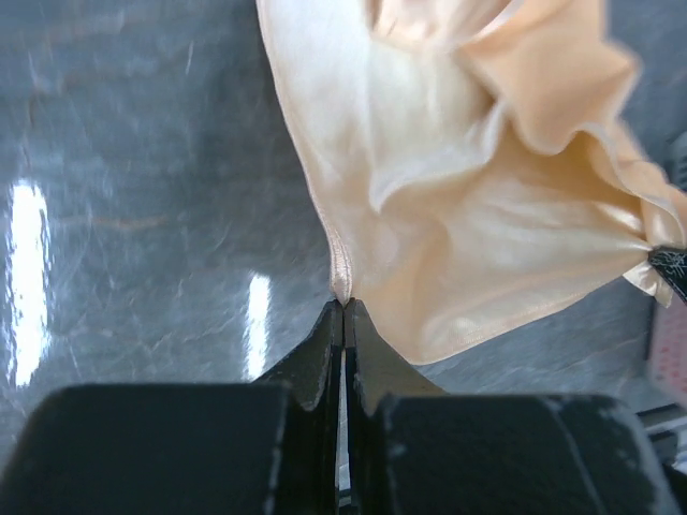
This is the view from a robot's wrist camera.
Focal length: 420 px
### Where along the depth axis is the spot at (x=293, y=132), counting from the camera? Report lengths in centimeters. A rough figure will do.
The distance between the lens and the spot at (x=293, y=132) is 24 cm.

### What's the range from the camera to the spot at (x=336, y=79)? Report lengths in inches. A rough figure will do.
From where the picture was taken, the spot at (x=336, y=79) is about 10 in away.

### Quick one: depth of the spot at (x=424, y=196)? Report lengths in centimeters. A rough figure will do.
The distance from the camera to the spot at (x=424, y=196) is 27 cm.

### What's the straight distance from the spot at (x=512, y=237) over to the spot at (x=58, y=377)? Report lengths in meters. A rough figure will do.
The spot at (x=512, y=237) and the spot at (x=58, y=377) are 0.27 m apart.

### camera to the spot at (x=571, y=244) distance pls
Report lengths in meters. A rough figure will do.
The spot at (x=571, y=244) has a depth from the camera of 0.27 m.

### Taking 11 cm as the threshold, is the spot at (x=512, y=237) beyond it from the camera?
yes

